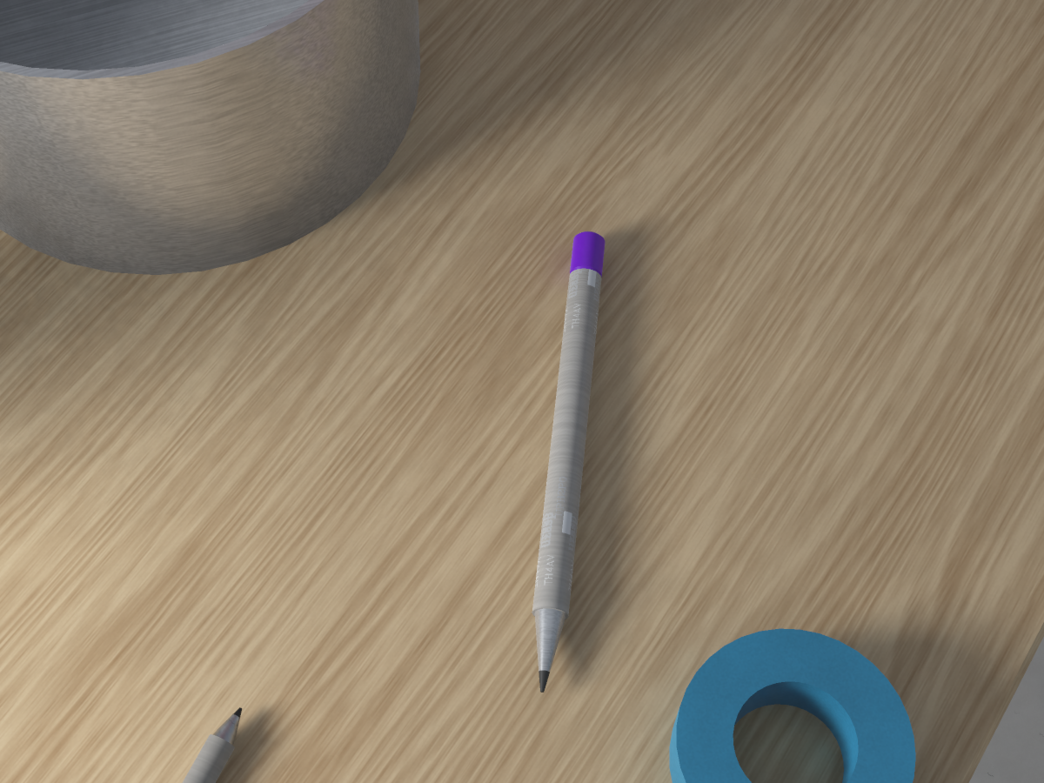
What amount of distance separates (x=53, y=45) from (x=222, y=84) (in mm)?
141

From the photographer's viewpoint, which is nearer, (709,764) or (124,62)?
(709,764)

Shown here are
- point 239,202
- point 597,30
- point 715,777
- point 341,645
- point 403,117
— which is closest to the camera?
point 715,777

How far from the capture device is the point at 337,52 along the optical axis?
0.430m

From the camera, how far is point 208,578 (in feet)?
1.405

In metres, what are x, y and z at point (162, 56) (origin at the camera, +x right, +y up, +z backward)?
(-0.123, 0.115, -0.518)

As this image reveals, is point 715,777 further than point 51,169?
No

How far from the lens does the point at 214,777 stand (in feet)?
1.297

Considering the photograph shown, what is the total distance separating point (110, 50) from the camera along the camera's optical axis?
0.519 metres

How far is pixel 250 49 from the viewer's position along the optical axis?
1.322 ft

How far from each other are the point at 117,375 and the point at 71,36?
13.6 centimetres

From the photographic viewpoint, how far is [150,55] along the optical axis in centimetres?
51.8

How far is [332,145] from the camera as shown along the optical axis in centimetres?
46.1

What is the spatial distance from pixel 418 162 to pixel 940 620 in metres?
0.220

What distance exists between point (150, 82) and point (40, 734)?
6.94 inches

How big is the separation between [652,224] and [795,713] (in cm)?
16.5

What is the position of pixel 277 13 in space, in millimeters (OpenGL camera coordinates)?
(-85, 132, -528)

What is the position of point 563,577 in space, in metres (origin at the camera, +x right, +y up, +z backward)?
(0.011, -0.051, -0.420)

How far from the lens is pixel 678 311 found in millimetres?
474

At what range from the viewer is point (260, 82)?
416 mm

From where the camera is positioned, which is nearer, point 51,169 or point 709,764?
point 709,764

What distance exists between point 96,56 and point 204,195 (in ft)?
0.343

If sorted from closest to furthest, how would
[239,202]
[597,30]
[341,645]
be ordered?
[341,645] → [239,202] → [597,30]
